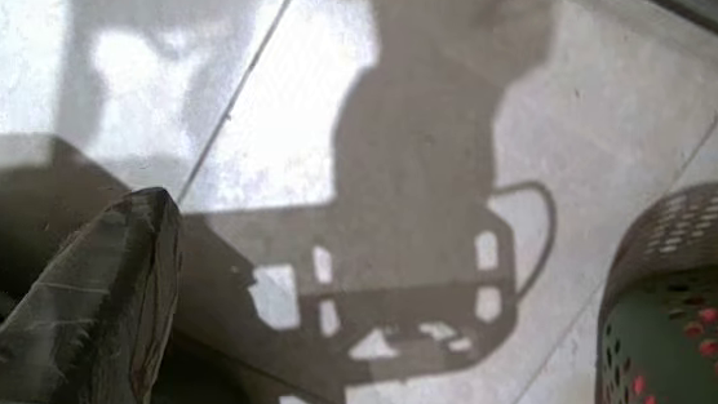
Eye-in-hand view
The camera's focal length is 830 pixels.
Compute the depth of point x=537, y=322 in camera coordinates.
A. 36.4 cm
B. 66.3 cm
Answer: B. 66.3 cm
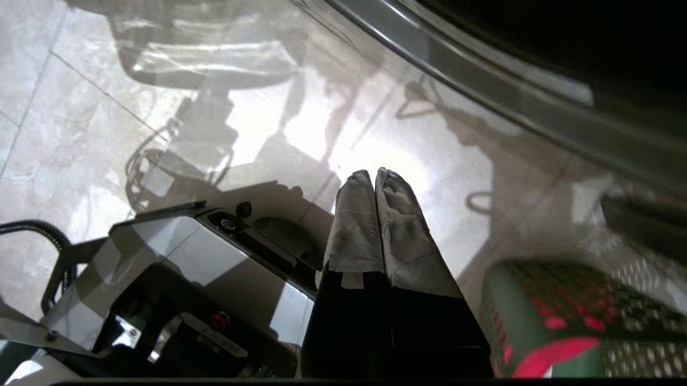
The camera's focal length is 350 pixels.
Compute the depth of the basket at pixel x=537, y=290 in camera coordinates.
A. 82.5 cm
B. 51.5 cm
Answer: B. 51.5 cm
